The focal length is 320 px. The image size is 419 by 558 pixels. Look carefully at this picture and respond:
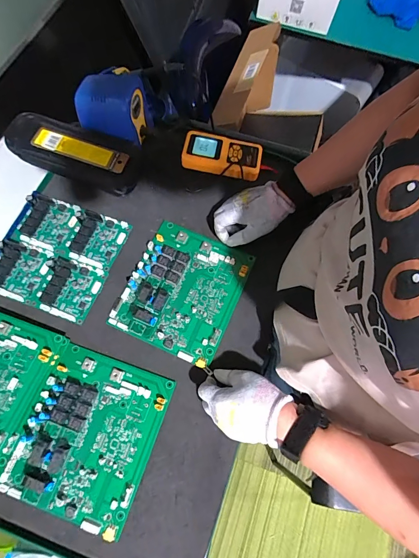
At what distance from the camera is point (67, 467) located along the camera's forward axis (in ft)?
1.347

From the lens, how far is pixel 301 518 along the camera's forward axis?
1.130m

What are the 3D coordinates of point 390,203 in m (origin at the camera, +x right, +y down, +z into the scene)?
(0.130, -0.054, 0.234)

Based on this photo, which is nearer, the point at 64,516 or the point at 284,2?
the point at 64,516

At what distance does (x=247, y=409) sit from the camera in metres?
0.374

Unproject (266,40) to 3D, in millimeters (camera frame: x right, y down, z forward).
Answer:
(140, -588, 813)

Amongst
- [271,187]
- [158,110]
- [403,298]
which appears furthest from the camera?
[158,110]

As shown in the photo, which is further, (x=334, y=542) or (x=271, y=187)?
(x=334, y=542)

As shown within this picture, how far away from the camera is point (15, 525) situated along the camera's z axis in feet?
1.248

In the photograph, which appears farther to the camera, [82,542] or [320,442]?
[82,542]

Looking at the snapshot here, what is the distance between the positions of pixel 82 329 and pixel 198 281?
0.646ft

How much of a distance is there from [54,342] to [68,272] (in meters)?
0.114

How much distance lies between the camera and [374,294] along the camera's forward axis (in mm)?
238

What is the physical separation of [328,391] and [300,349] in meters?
0.056

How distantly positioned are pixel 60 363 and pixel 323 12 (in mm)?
1019

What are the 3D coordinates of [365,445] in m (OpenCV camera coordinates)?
(0.163, 0.176, 0.332)

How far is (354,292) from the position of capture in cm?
26.2

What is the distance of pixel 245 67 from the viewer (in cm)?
77.1

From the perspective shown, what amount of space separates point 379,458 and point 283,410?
0.340 ft

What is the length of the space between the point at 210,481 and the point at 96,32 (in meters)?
1.048

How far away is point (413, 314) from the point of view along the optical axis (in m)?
0.208

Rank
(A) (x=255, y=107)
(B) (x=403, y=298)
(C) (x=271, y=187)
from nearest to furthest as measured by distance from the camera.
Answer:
1. (B) (x=403, y=298)
2. (C) (x=271, y=187)
3. (A) (x=255, y=107)

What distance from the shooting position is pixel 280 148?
654mm
